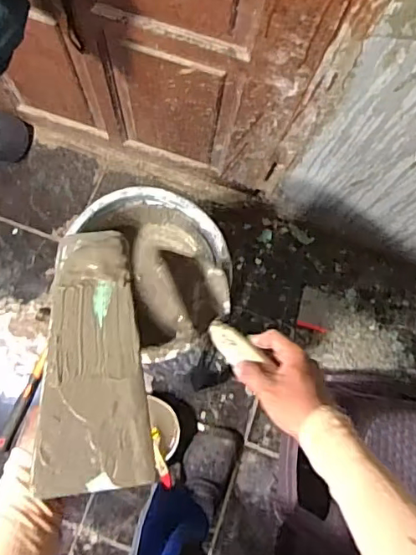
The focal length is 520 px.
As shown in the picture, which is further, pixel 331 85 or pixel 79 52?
pixel 79 52

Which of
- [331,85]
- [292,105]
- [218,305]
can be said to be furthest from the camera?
[292,105]

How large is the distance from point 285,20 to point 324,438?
529 millimetres

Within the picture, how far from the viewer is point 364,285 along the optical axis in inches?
58.75

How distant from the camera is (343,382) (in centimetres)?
138.2

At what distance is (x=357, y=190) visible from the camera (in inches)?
45.98

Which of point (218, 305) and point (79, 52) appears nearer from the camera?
point (218, 305)

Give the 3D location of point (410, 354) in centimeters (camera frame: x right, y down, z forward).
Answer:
(53.9, 18.8, 148.6)

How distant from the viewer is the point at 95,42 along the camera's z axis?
91.5 cm

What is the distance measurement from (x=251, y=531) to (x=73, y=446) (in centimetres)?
98.2

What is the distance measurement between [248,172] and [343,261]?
0.400 metres

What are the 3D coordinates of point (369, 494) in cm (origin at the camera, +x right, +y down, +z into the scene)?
(13.4, 17.4, 48.6)

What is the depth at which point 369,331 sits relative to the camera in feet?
4.844

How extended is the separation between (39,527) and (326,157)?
82.9cm

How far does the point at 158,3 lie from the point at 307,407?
0.611 metres

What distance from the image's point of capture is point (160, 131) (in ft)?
4.204

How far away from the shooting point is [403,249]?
54.09 inches

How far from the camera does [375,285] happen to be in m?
1.496

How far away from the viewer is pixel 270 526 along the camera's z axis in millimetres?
1388

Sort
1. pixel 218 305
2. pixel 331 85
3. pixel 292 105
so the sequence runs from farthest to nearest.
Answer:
pixel 292 105, pixel 331 85, pixel 218 305

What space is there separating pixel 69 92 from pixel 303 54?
676 mm

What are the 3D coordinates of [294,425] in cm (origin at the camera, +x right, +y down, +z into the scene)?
(8.5, 14.1, 56.6)
